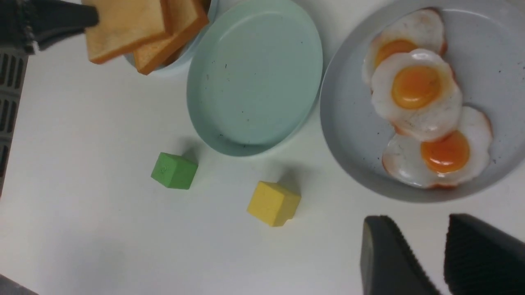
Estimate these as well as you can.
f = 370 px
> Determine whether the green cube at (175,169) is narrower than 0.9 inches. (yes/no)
No
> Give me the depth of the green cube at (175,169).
44.5 centimetres
